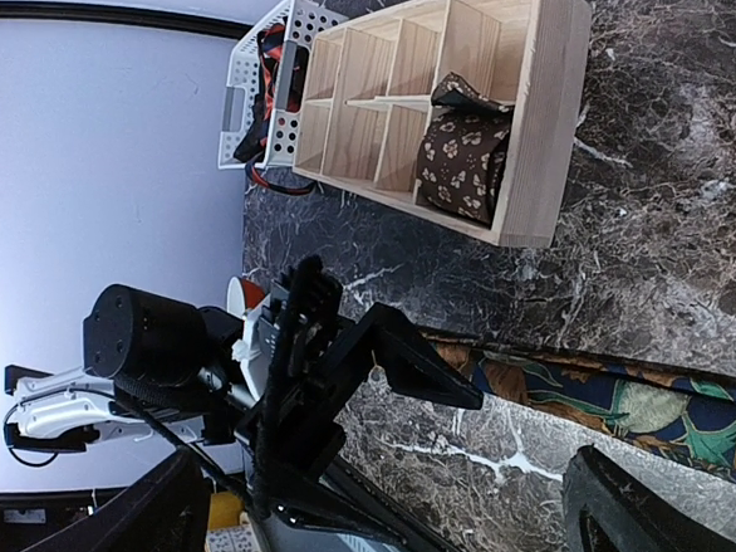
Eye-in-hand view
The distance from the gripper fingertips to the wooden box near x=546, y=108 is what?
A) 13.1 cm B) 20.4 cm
B)
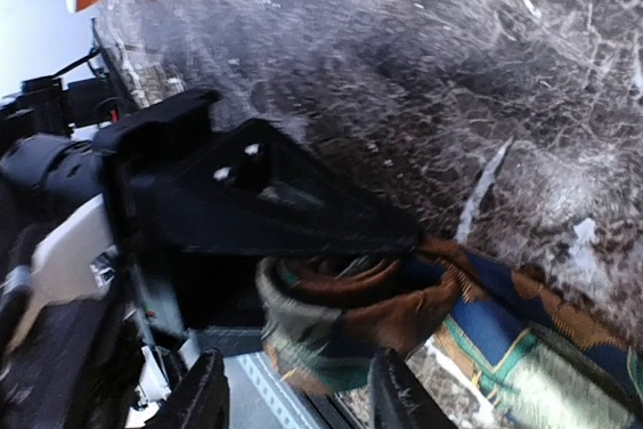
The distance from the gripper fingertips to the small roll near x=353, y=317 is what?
2.0 cm
